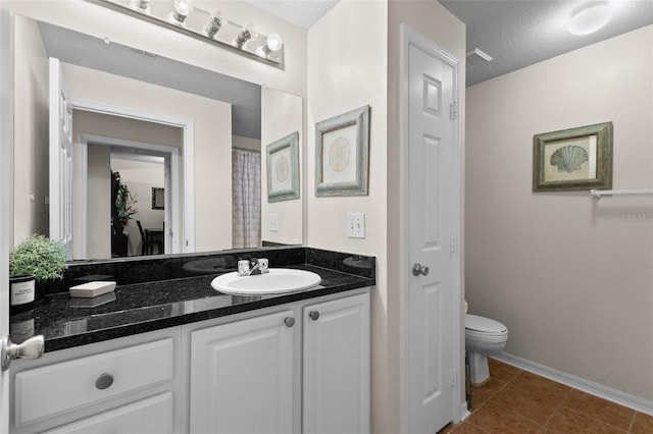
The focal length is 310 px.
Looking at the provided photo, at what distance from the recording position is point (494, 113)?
2613mm

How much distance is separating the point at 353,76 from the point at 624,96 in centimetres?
181

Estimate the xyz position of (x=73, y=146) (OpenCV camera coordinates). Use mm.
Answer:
(-1034, -290, 1279)

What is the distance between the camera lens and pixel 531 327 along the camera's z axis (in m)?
2.42

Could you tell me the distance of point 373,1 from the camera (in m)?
1.50

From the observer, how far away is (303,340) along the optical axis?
1.29 meters

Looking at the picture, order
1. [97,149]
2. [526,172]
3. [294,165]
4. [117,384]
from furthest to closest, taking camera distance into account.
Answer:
[526,172]
[294,165]
[97,149]
[117,384]

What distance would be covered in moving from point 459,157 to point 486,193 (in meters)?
1.06

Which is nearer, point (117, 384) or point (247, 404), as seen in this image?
point (117, 384)

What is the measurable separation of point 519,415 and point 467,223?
4.85 ft

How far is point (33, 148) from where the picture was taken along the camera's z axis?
115cm

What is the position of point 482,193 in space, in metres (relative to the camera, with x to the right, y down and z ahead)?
(1.35, -0.21, 2.72)

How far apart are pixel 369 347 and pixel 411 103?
1225 millimetres

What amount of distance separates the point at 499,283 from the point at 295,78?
7.41 ft

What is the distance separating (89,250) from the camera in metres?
1.32

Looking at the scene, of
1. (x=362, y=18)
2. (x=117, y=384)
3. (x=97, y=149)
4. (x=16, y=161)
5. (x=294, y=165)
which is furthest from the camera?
(x=294, y=165)

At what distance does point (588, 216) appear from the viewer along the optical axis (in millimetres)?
2139

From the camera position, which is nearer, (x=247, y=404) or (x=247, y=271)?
(x=247, y=404)

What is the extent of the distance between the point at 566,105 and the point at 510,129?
382 mm

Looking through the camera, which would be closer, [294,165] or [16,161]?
[16,161]

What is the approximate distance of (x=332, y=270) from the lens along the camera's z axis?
173 cm

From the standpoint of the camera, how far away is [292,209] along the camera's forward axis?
1904 mm

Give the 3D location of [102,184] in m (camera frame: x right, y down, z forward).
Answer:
(-0.96, -0.14, 1.34)
